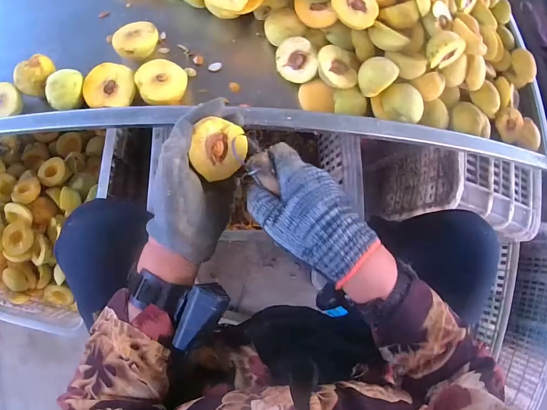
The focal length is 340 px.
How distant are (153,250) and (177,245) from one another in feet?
0.090

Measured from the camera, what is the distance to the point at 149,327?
287 millimetres

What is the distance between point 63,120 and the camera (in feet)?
1.133

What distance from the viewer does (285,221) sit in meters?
0.287

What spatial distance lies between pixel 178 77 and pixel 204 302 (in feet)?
0.871

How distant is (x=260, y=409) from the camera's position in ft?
0.769

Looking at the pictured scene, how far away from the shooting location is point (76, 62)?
40.2cm

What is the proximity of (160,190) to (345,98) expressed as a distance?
0.266 metres

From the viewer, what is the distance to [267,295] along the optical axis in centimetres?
78.5

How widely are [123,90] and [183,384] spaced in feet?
1.170

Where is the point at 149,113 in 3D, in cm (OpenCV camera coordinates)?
(-13.8, -10.7, 36.3)

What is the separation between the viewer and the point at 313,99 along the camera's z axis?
43.1cm

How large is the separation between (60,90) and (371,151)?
2.425ft

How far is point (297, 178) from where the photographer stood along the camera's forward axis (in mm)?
290

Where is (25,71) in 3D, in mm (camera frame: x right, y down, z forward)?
(-305, -184, 328)

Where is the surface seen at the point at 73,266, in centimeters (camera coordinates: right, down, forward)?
(-22.5, 7.1, 33.4)

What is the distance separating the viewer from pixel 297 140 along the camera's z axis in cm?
82.9
